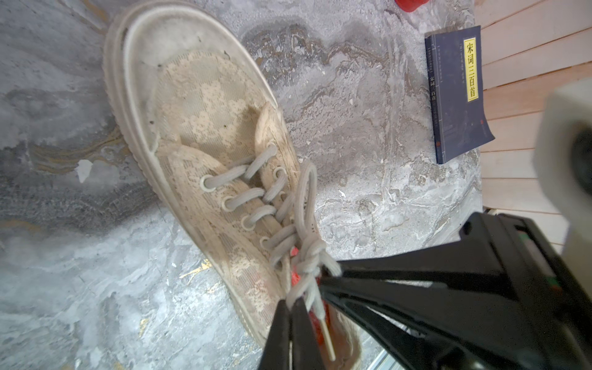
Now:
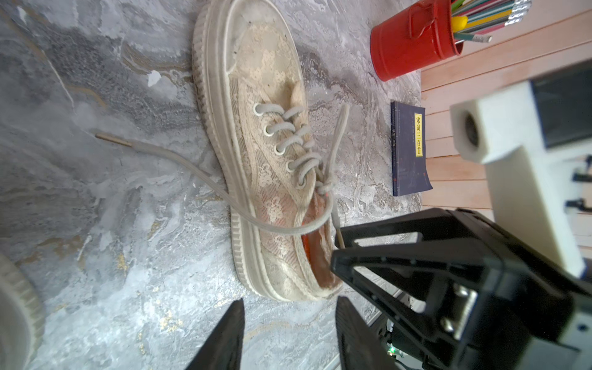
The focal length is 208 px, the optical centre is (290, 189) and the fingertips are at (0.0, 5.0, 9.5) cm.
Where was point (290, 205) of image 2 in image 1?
[276, 289]
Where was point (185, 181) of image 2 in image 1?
[162, 265]
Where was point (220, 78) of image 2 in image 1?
[147, 161]
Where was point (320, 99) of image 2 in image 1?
[315, 86]
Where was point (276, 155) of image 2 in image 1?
[246, 232]
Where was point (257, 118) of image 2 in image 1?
[210, 195]
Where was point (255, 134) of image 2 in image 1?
[212, 216]
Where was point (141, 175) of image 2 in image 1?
[109, 282]
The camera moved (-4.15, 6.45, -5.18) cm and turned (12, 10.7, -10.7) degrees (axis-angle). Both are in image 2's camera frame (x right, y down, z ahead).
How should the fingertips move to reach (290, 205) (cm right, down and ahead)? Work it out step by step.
Same point in image 1: (276, 289)
Lens distortion: small
With the camera's turn undone = (276, 289) rotated by (-12, -10.7, 10.7) degrees = (205, 346)
Parallax in y = 346 - 205 = 141 px
Pixels from centre = 346 - 189 = 157 px
Depth = (focal length * move down - pixels from centre * move ahead) / parallax = (208 * 6.45 - 157 * (-5.18)) / 141 = (1341.6 - (-813.26)) / 141 = 2154.86 / 141 = 15.3 cm
Right of the camera = (x - centre x) * depth / focal length = (290 - 290) * 15.3 / 208 = 0.0 cm
Down from the camera = (y - centre y) * depth / focal length = (205 - 189) * 15.3 / 208 = 1.2 cm
Offset = (right, down, depth) - fingertips = (0.0, 1.2, 15.3) - (0.0, 5.0, 9.5) = (0.0, -3.8, 5.8) cm
Would closing now pinch that exact spot? no
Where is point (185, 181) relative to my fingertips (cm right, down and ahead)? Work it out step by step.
Same point in image 1: (162, 265)
Lens distortion: small
With the camera's turn undone = (162, 265) rotated by (-12, -10.7, 10.7) degrees = (61, 300)
Parallax in x = 61 - 185 = -124 px
Pixels from centre = 61 - 290 = -229 px
Depth = (focal length * move right - pixels from centre * move ahead) / parallax = (208 * (-4.15) - (-229) * (-5.18)) / (-124) = (-863.2 - 1186.22) / (-124) = -2049.42 / (-124) = 16.5 cm
Right of the camera = (x - centre x) * depth / focal length = (185 - 290) * 16.5 / 208 = -8.3 cm
Down from the camera = (y - centre y) * depth / focal length = (181 - 189) * 16.5 / 208 = -0.6 cm
Offset = (right, down, depth) - fingertips = (-8.3, -0.6, 16.5) - (0.0, 5.0, 9.5) = (-8.3, -5.6, 7.0) cm
Would closing now pinch that exact spot? no
